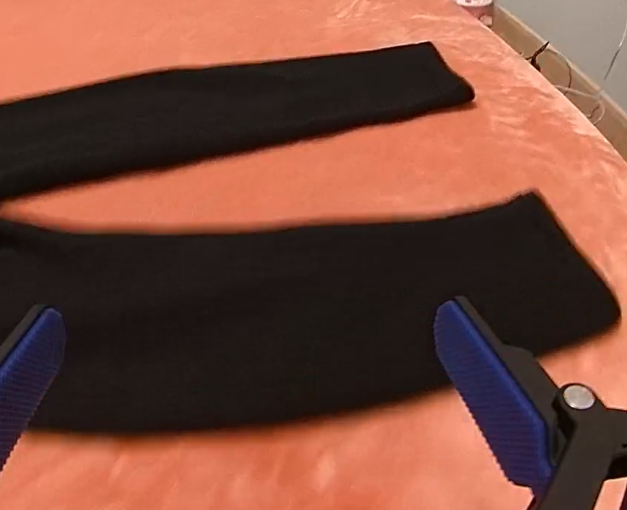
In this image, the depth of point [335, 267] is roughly 0.257 m.
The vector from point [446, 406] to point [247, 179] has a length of 0.215 m.
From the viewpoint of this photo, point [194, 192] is 0.323 m away.
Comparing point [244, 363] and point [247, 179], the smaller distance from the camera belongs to point [244, 363].
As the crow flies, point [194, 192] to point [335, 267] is 0.130 m.
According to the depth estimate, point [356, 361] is 0.224 m from the camera.
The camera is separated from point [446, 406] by 0.221 m.
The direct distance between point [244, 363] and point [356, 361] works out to 0.056 m.
